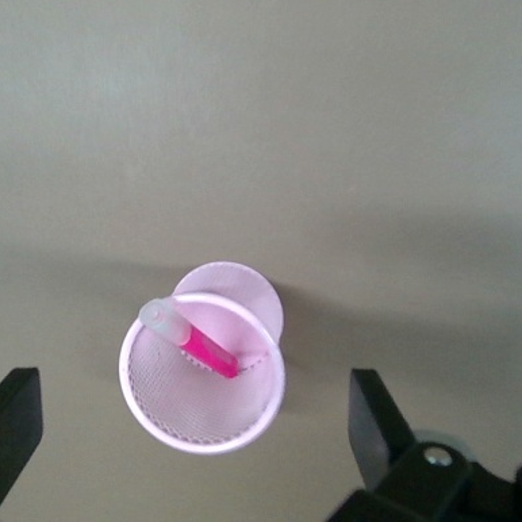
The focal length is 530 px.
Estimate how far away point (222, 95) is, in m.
0.359
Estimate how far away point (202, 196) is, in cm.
36.7
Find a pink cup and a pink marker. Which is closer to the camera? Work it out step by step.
Pink cup: at (203, 373), depth ≈ 35.9 cm
Pink marker: at (191, 340), depth ≈ 31.4 cm
Comparison: 31.4 < 35.9
Answer: pink marker
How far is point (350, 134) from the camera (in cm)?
34.9
